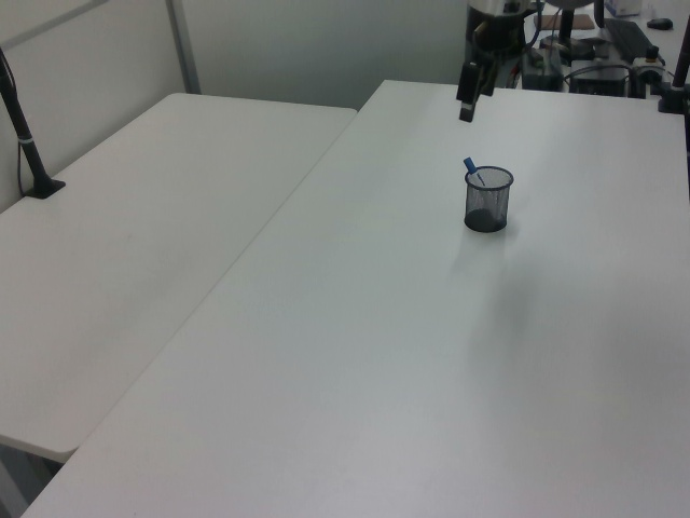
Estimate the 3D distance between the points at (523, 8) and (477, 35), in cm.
7.2
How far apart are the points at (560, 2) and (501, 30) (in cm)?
13.6
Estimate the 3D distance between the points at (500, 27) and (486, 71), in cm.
7.3
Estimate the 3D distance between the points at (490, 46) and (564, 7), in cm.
14.8
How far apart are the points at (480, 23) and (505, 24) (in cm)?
3.5
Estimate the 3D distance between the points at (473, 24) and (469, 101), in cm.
10.9
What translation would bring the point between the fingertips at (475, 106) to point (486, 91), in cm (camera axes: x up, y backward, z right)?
3.0, -2.3, 2.2
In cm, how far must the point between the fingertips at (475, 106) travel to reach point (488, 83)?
4.8
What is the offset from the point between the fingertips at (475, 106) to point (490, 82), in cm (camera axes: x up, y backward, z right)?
4.1, -1.0, 2.5
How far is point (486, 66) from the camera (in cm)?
98.4
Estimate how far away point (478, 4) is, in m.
0.92
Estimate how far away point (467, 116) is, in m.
1.02
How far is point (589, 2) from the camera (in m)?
0.80
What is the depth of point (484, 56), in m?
0.97
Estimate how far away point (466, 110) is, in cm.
101.6
